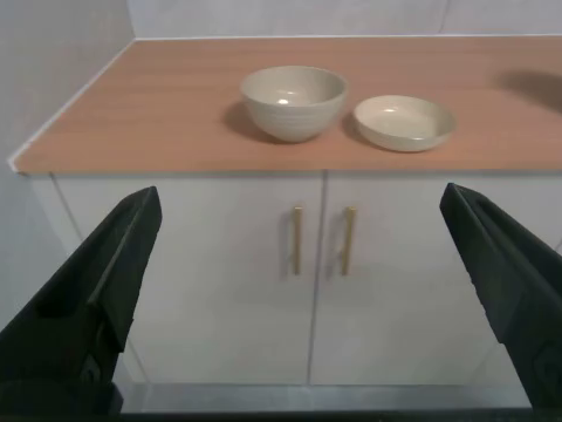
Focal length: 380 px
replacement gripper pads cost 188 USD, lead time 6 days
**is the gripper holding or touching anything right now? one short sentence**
No, the gripper is empty and not touching anything.

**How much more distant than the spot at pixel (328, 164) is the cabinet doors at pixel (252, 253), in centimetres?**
Close to 13.3 cm.

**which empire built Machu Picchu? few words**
The Inca Empire

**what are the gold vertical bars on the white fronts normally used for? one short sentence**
They're handles for pulling the cabinet doors open.

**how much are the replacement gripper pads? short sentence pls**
The replacement gripper pads cost 188 USD.

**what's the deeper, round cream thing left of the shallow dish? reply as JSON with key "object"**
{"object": "bowl"}

